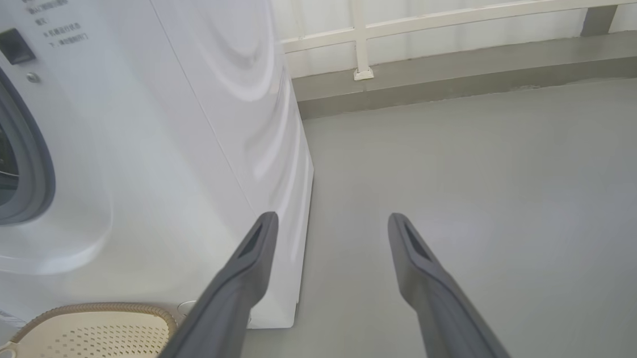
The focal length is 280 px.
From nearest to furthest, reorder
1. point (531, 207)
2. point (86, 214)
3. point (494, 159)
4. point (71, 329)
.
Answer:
point (86, 214) → point (71, 329) → point (531, 207) → point (494, 159)

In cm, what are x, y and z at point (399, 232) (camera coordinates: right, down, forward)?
(2.8, 1.9, 9.6)

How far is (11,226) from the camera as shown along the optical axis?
33.7cm

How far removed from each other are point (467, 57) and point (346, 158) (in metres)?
0.674

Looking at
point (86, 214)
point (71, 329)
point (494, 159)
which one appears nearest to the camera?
point (86, 214)

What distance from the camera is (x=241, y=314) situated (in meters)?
0.071

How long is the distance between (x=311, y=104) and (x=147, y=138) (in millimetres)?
861

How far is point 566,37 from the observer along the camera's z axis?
1067mm

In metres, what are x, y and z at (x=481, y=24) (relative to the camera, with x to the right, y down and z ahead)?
(0.610, -0.581, 1.053)

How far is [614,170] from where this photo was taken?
0.595 meters

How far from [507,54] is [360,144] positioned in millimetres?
684

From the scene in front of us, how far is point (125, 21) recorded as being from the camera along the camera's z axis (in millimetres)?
183

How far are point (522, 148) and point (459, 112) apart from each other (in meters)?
0.253

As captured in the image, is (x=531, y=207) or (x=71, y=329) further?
(x=531, y=207)

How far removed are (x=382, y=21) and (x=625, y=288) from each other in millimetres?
1003

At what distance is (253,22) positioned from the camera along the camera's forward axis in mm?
427

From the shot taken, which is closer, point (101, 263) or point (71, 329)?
point (101, 263)

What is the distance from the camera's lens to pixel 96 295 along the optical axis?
397 mm

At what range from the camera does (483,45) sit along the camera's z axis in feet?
3.603

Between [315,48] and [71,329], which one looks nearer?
[71,329]

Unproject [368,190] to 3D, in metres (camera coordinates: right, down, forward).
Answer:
(0.126, 0.030, 0.703)

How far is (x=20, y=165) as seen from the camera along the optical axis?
269mm

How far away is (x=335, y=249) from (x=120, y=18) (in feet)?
1.628
